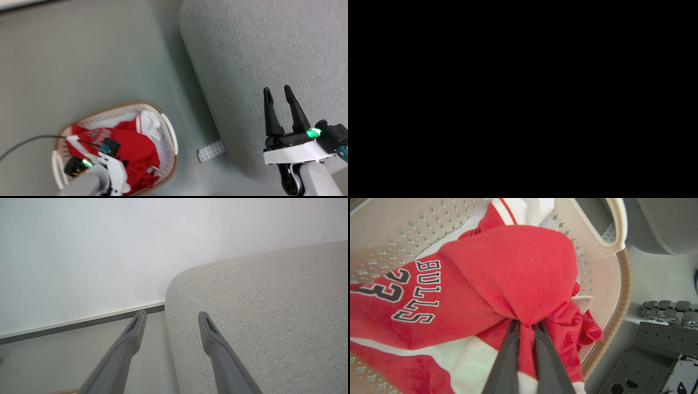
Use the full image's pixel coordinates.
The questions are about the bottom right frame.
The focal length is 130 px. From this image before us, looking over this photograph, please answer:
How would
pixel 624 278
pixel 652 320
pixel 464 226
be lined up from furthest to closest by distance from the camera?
1. pixel 652 320
2. pixel 464 226
3. pixel 624 278

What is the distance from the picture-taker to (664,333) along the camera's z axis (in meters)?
0.34

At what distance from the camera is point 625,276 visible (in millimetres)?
144

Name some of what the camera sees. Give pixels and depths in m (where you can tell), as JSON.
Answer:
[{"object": "white cloth", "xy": [526, 205]}, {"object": "clothing", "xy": [513, 266]}, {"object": "basket", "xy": [622, 287], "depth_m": 0.147}]

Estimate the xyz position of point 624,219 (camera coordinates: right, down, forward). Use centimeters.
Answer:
(9.3, -7.7, 11.7)

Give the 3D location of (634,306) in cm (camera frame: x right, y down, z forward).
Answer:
(35.6, 1.7, 41.8)

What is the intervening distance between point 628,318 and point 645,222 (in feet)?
0.89

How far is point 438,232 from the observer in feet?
0.53

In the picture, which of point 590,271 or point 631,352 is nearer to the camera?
point 590,271

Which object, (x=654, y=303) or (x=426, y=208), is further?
(x=654, y=303)

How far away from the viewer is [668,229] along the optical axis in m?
0.30

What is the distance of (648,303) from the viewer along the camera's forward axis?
41.4 centimetres

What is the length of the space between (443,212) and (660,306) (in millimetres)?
550

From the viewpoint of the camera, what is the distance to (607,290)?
16.4 centimetres

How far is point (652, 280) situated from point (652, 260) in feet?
0.22

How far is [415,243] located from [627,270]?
0.787 ft

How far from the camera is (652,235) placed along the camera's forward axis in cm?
33.1

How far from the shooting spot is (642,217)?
31.4cm
